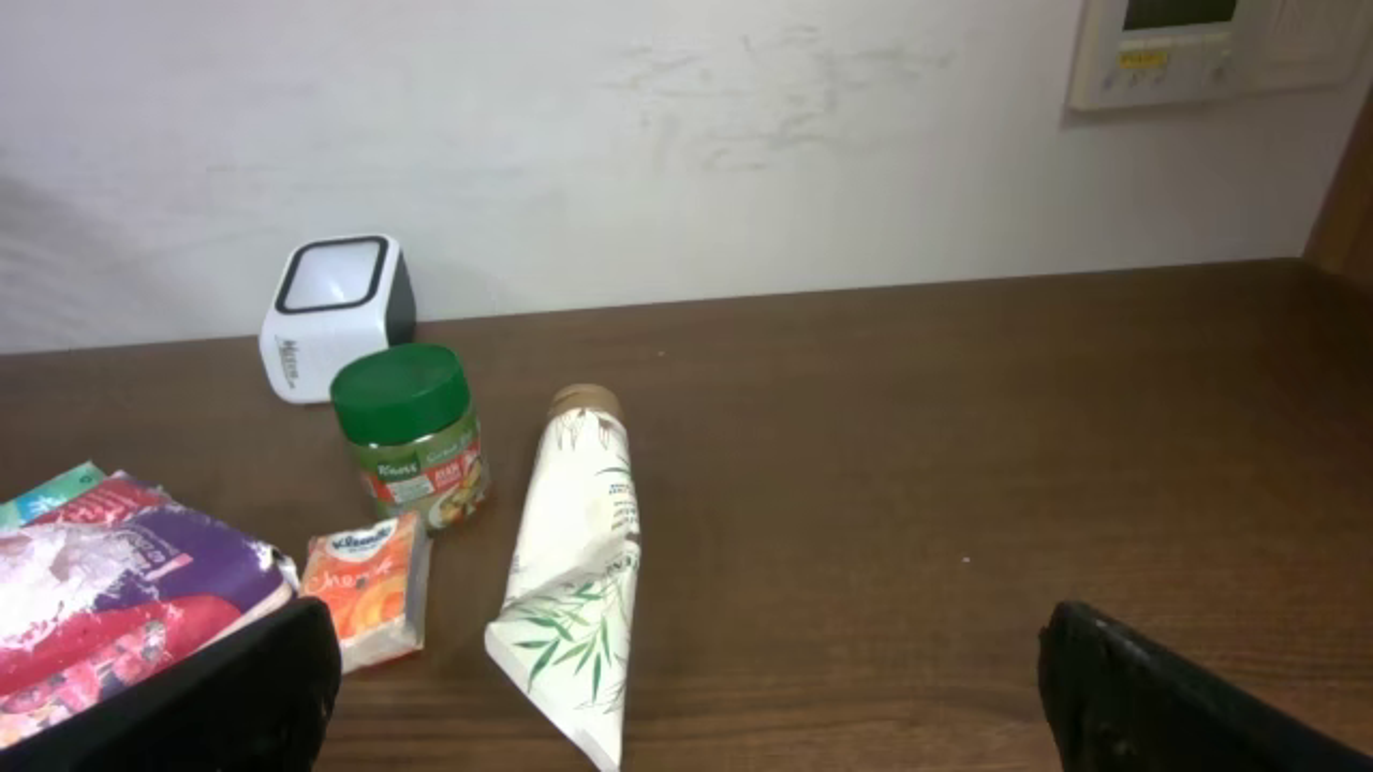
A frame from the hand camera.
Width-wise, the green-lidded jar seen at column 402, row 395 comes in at 6.0 centimeters.
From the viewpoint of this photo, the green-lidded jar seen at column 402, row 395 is 34.0 centimeters away.
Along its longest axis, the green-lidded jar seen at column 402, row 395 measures 9.9 centimeters.
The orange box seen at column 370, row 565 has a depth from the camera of 32.1 centimeters.
